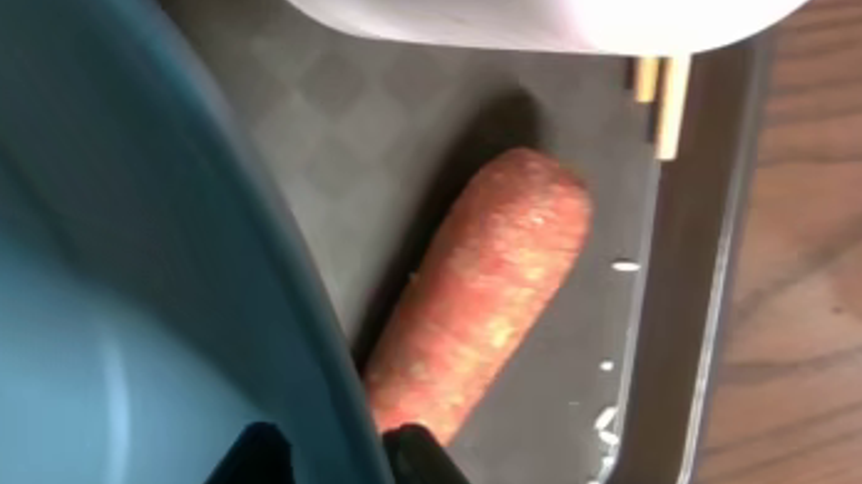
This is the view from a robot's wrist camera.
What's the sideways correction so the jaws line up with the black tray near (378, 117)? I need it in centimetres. right by 1.2
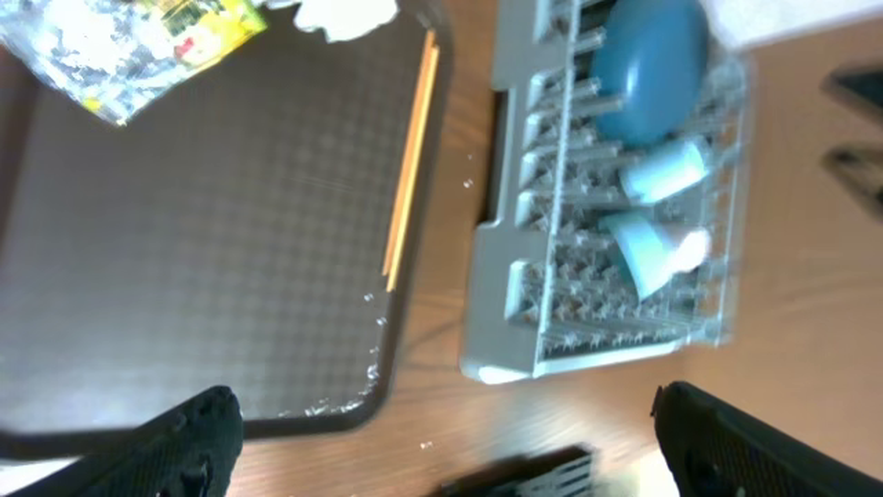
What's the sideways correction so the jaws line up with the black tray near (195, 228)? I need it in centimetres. left by 17.9
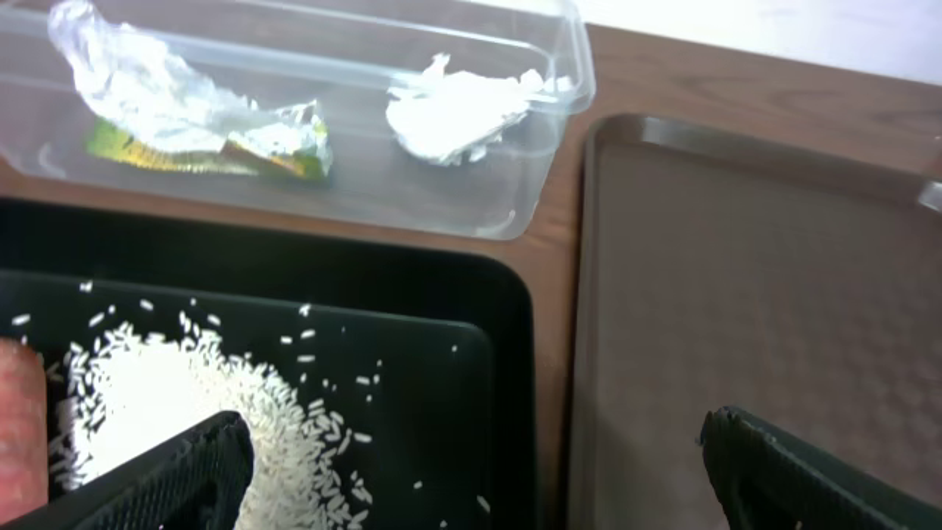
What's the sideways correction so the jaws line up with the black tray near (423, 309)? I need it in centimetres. left by 2.4
